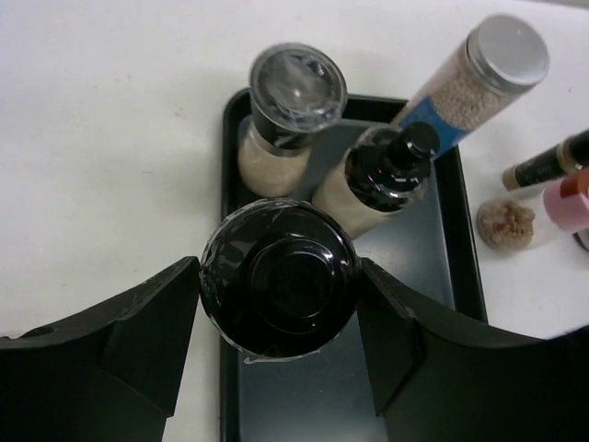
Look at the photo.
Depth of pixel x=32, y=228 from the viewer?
29.3 centimetres
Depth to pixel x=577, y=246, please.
39.9 centimetres
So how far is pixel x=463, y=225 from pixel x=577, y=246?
16.1 centimetres
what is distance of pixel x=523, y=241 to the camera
34.2 centimetres
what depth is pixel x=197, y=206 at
32.4 centimetres
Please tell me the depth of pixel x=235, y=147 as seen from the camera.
33.4 centimetres
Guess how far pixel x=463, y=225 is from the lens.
35.2 centimetres
